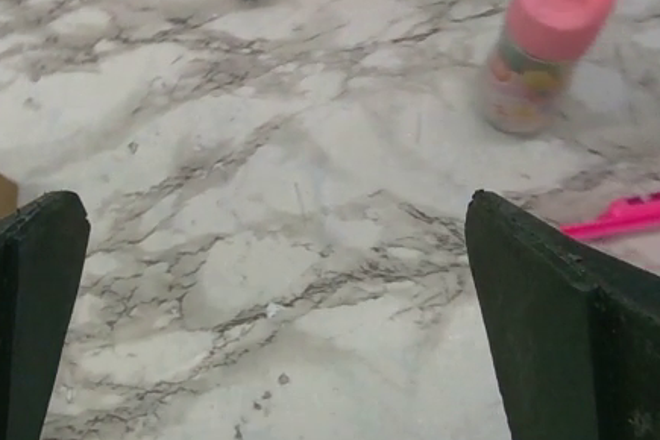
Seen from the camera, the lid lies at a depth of 27.7cm.
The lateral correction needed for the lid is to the right.
